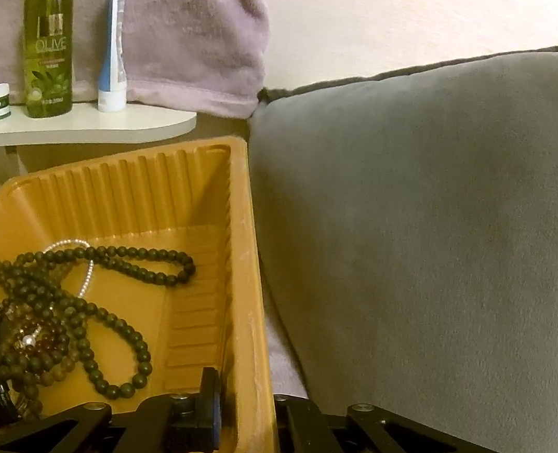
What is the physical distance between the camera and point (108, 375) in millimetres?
178

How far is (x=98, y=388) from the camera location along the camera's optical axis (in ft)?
0.546

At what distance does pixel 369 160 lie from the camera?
21.9 cm

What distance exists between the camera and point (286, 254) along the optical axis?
0.861 feet

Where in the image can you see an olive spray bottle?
(49, 41)

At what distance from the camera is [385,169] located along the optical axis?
8.24 inches

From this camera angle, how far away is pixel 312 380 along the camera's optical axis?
0.742ft

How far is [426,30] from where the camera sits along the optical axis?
1.353 feet

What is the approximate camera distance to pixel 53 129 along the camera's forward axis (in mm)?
285

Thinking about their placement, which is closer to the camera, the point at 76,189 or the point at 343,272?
the point at 343,272

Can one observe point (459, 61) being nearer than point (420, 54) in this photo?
Yes

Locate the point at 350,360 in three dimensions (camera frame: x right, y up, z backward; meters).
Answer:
(0.041, -0.073, -0.205)

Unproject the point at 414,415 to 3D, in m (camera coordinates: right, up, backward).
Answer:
(0.071, -0.092, -0.172)

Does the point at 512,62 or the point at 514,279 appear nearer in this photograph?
the point at 514,279

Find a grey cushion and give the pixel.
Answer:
(462,239)

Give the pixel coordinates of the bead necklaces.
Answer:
(62, 311)

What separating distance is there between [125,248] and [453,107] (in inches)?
8.85

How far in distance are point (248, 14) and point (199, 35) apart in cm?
5.1

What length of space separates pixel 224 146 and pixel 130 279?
111mm

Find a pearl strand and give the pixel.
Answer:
(89, 277)

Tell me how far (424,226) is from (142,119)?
25.2 cm
